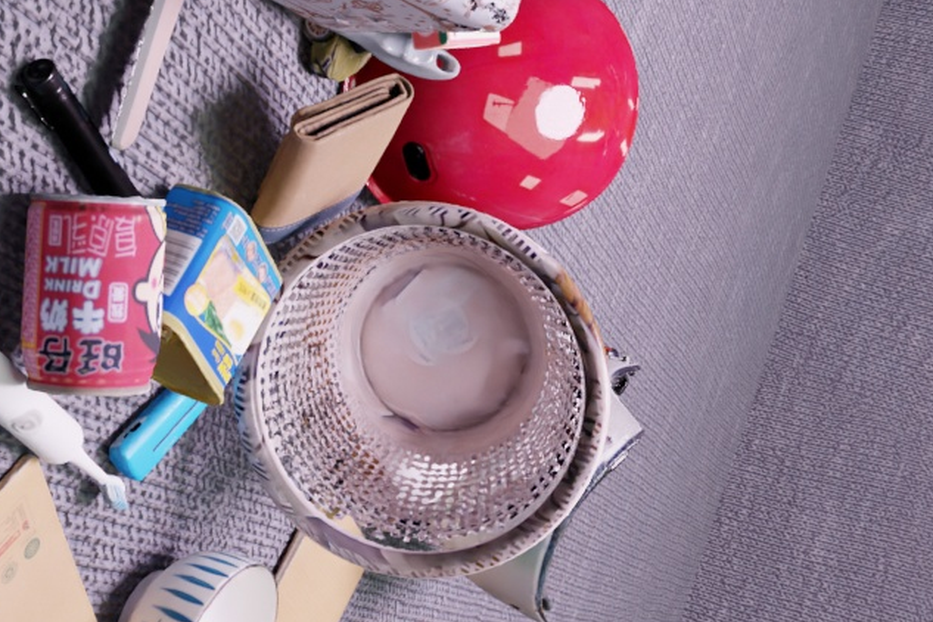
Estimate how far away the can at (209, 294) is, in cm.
75.7
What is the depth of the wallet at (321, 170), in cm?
80.4
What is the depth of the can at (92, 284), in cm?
65.1
